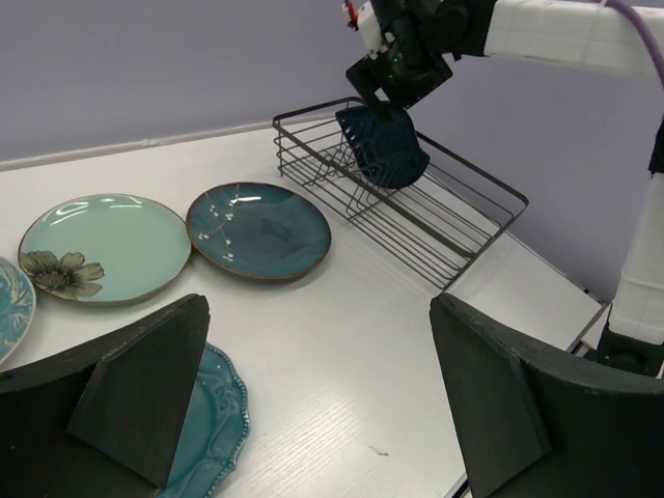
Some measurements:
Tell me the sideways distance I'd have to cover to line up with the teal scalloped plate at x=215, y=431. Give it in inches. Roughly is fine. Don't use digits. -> Four inches left
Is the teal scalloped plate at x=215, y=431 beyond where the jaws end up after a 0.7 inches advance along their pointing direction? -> Yep
